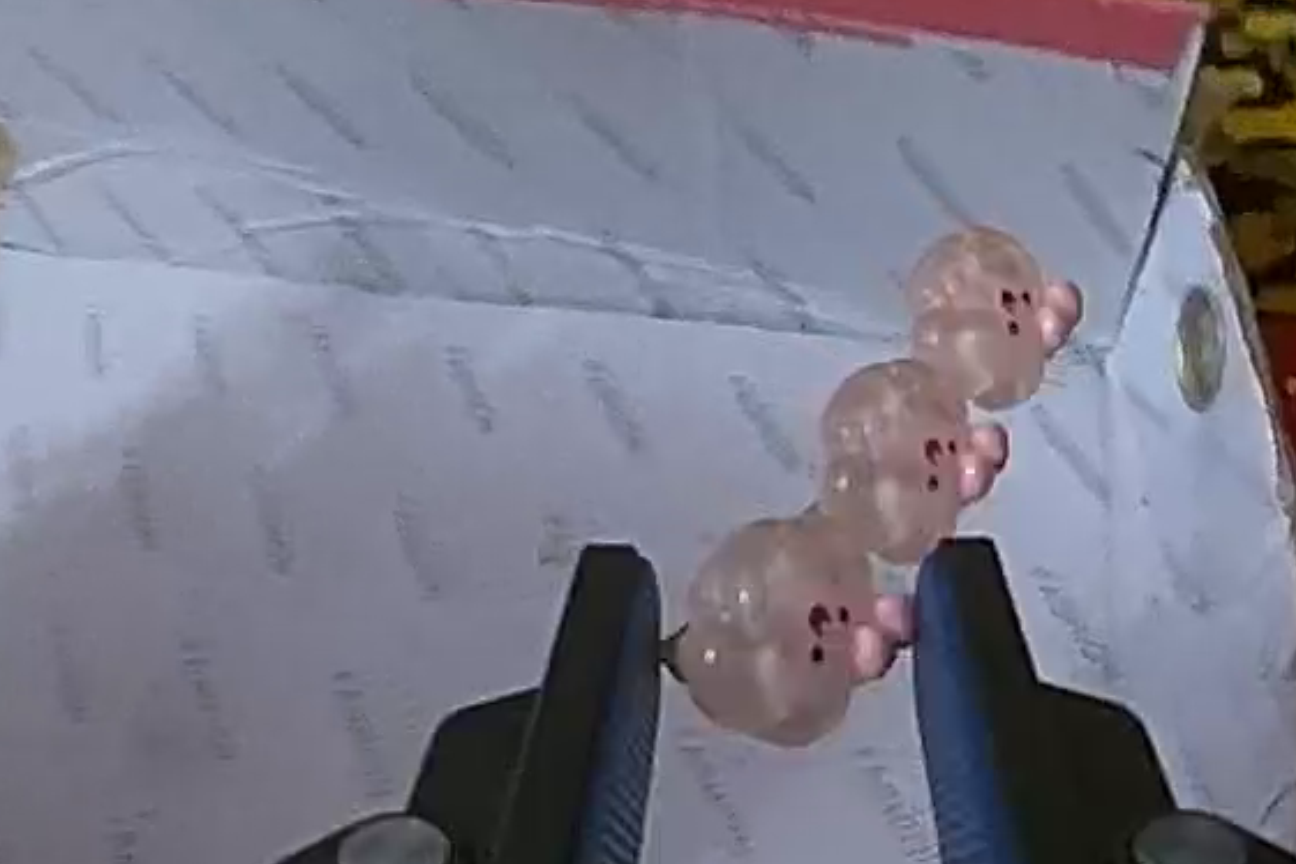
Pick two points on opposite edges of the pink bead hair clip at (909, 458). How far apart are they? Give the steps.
Actual span: about 5.3 cm
Edges: (720, 722), (1042, 273)
Apparent span = sqrt((1042 - 720)^2 + (722 - 273)^2) = 553 px
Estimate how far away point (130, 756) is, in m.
0.19
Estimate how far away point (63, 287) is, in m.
0.27
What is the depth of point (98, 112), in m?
0.25
